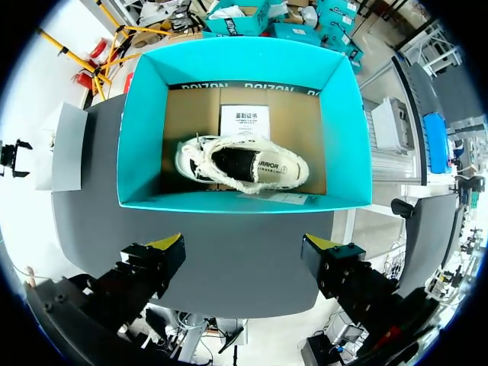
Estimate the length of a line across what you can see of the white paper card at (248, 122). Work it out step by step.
Real span ≈ 11.1 cm
Edge pixels: (220, 122), (269, 122)
Span in the image = 269 - 220 = 49 px
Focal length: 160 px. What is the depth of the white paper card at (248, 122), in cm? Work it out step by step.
Depth = focal length · real span / span in the image = 160 · 11.1 / 49 = 36.2 cm
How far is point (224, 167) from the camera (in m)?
0.291
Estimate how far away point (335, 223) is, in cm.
113.3
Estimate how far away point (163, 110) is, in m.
0.324
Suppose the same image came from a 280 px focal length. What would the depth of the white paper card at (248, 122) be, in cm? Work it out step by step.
Depth = focal length · real span / span in the image = 280 · 11.1 / 49 = 63.4 cm
